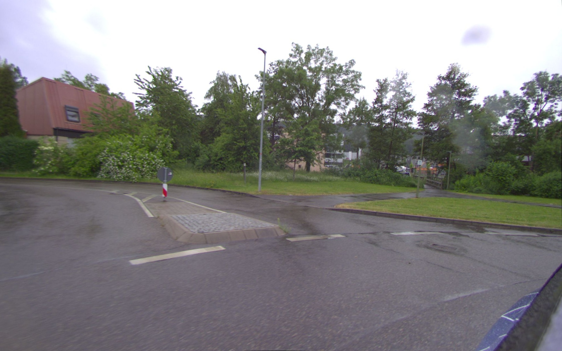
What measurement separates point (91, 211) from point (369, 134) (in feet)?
104

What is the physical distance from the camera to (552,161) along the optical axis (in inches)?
1174

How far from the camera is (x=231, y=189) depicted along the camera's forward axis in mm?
17468

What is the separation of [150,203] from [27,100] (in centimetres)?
2370

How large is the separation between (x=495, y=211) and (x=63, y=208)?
52.6ft

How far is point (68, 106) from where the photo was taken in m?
26.4

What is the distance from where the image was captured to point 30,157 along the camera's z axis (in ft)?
69.2

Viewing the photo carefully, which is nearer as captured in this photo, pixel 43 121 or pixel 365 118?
pixel 43 121

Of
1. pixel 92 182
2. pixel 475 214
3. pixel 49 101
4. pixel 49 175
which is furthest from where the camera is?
pixel 49 101

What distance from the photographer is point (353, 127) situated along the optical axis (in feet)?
133

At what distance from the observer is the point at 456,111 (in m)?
38.6

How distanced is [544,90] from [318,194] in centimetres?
3732

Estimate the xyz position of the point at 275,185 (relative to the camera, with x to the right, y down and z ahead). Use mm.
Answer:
(-112, 900, 20785)

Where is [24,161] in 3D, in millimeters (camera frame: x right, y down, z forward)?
(-18155, -708, 20852)

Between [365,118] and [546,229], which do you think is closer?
[546,229]

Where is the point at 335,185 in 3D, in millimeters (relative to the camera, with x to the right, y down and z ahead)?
(4532, 1016, 22616)

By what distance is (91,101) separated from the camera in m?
29.2

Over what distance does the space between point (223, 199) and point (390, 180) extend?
22.5m

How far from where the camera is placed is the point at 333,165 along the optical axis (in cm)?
3925

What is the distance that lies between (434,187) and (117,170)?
103 ft

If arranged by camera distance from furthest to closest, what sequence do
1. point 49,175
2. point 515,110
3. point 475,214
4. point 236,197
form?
point 515,110 > point 49,175 > point 236,197 > point 475,214

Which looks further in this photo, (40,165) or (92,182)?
(40,165)

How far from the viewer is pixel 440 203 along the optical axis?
47.7 ft
